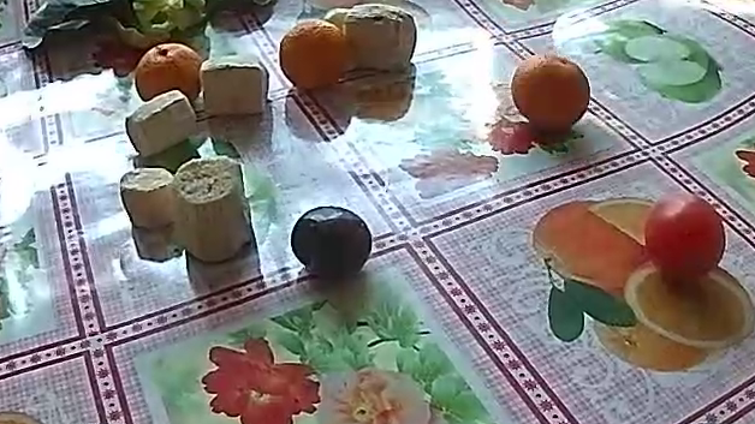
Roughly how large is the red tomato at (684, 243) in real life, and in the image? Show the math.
Real span: about 3.1 cm
Edges: (684, 193), (684, 280)
Apparent span = 280 - 193 = 87 px
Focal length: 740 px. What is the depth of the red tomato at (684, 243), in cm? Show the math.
Distance = focal length * real span / apparent span = 740 * 3.1 / 87 = 26.4 cm
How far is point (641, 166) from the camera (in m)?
0.316
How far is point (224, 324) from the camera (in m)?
0.250
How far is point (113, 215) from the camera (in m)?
0.294
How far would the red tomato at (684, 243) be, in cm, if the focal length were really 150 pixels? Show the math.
Distance = focal length * real span / apparent span = 150 * 3.1 / 87 = 5.3 cm
